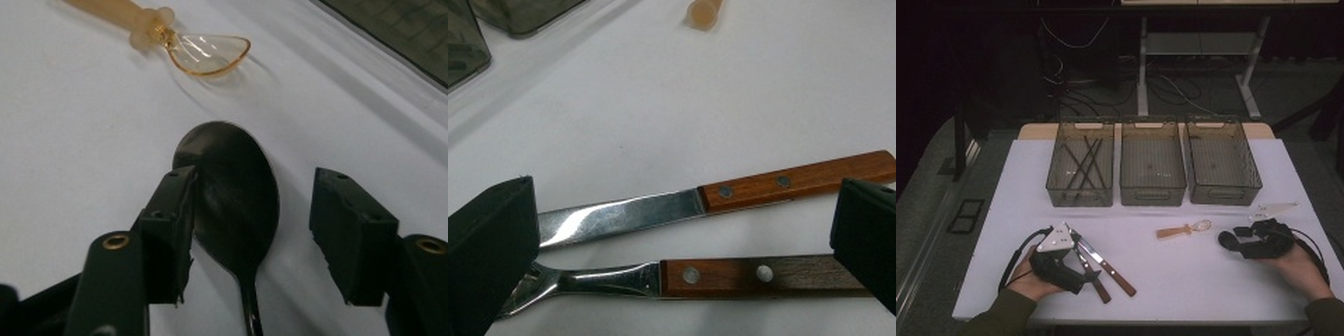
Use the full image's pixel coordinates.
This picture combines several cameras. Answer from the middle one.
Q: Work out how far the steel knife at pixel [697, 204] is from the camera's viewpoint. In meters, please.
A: 0.131 m.
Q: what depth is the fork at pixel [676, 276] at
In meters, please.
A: 0.108 m.
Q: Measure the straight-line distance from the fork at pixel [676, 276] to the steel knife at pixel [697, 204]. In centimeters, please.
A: 3.4 cm.
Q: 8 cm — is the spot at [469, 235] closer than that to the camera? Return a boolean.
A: True
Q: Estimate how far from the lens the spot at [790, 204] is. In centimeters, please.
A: 14.2 cm.
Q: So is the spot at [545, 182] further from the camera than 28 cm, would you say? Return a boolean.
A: False
